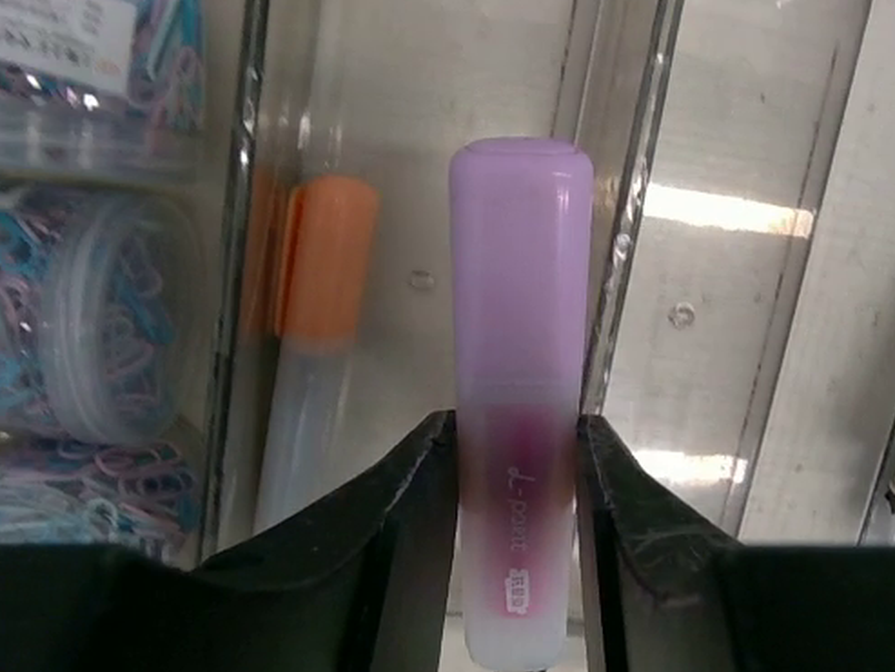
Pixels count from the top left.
**Question:** If the orange highlighter at (313, 296) and the purple highlighter at (518, 364) traded places in a tray, with the purple highlighter at (518, 364) moving to where the orange highlighter at (313, 296) is, which way in the image would the purple highlighter at (518, 364) move, left or right?
**Answer:** left

**Question:** If the purple highlighter at (518, 364) is struck on the side facing toward the orange highlighter at (313, 296), which way does it get knocked from the camera's view, left or right?
**Answer:** right

**Question:** If the camera may only move in a straight line, which of the orange highlighter at (313, 296) or the purple highlighter at (518, 364) is the shorter trip to bump?
**Answer:** the purple highlighter

